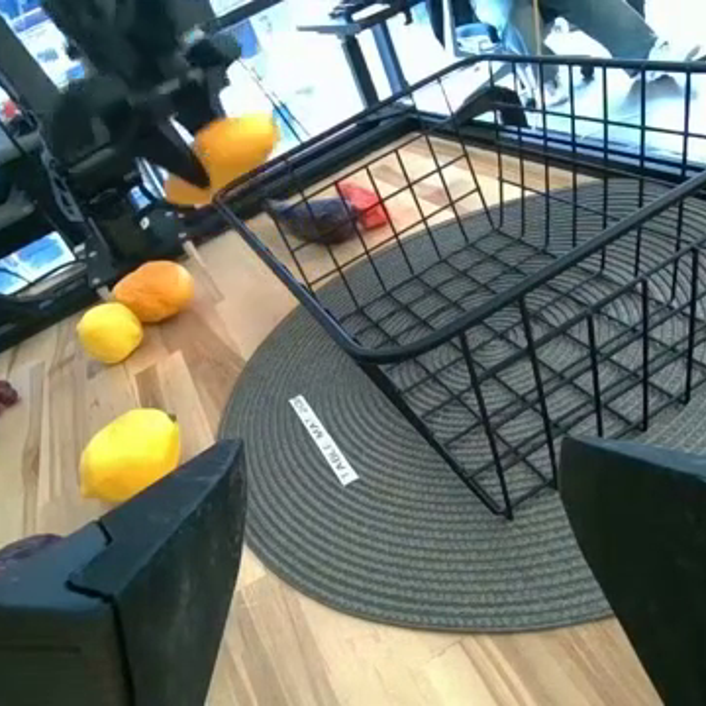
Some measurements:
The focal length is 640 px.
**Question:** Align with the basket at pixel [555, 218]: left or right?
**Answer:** Right, as far as I can tell.

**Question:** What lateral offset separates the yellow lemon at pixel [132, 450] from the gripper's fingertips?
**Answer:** It's 14.3 cm to the left.

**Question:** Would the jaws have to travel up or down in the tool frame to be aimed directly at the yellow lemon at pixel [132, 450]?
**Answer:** Go down.

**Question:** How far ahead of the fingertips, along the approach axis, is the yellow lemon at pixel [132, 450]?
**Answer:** Estimated 24.6 cm.

